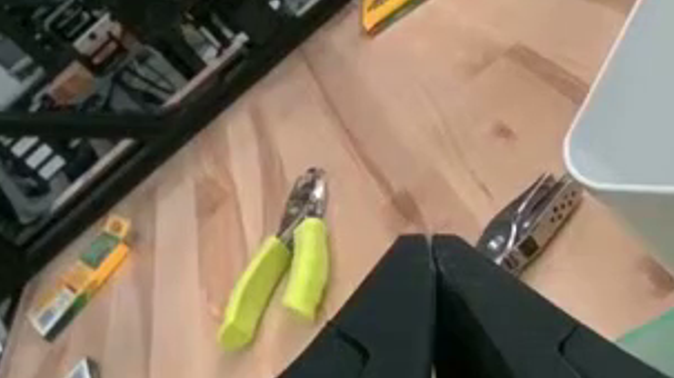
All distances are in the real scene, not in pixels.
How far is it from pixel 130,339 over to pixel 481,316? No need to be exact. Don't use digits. Four hundred seventy-eight millimetres
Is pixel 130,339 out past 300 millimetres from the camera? Yes
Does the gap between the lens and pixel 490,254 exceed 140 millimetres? Yes
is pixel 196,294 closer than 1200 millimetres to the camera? Yes
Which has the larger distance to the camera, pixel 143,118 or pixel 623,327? Pixel 143,118
